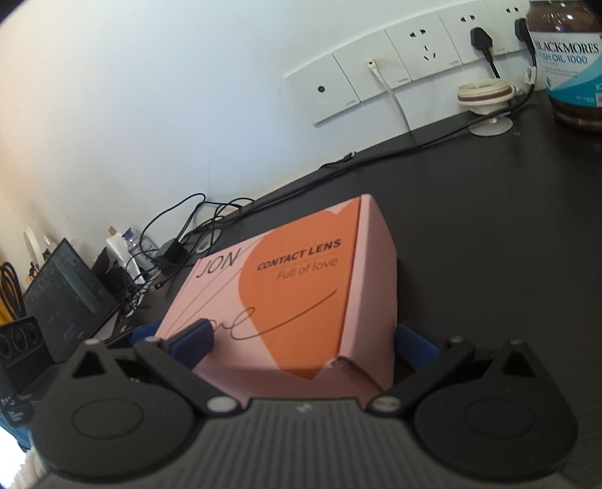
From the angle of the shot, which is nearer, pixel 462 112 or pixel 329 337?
pixel 329 337

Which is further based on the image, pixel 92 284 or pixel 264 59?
pixel 92 284

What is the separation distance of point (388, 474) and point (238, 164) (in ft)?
1.67

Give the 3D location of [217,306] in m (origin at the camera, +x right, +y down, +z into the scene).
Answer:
(-0.050, 0.029, 0.157)

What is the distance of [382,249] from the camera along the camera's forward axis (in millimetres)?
151

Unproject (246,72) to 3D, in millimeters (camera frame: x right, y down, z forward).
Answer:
(-88, -290, 363)

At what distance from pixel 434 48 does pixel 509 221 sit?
0.29 meters

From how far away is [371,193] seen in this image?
0.29 metres

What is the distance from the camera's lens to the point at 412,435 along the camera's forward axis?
45mm

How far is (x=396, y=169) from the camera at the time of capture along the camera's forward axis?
0.980 ft

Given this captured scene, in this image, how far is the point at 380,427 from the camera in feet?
0.15

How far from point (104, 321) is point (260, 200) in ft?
1.72

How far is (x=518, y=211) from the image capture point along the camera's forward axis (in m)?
0.16

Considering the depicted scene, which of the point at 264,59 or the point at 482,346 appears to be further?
the point at 264,59

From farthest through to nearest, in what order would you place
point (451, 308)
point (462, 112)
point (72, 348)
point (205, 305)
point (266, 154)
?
point (72, 348) → point (266, 154) → point (462, 112) → point (205, 305) → point (451, 308)

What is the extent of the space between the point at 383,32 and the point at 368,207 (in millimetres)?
315

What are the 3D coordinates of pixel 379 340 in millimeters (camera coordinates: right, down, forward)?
(35, 38, 119)

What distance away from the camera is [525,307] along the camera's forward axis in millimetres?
113

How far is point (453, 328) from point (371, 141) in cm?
34.4

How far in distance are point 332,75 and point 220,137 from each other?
227 millimetres

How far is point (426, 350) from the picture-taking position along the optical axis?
0.305 ft

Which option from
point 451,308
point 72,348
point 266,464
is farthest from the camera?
point 72,348

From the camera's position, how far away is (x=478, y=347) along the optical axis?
11.8 centimetres
